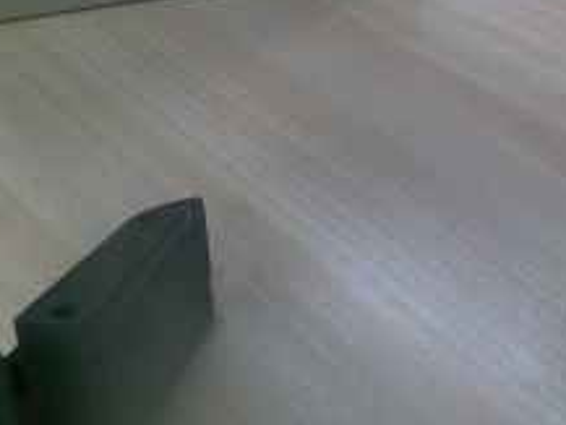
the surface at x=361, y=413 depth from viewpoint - 100 mm
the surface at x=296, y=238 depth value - 118 mm
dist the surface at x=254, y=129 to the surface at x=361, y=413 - 67 mm
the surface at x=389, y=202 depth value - 118 mm
